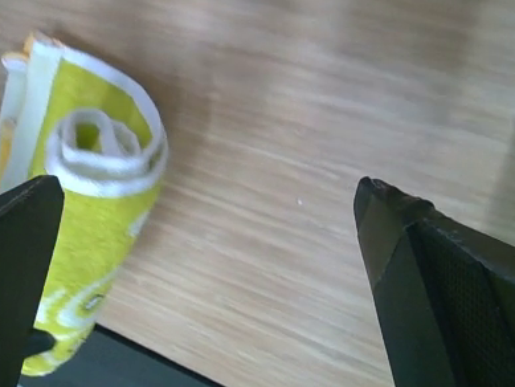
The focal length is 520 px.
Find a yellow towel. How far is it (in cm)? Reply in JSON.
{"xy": [78, 123], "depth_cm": 22.7}
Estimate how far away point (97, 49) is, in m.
0.25
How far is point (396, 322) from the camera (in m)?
0.12
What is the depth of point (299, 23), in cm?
20.2
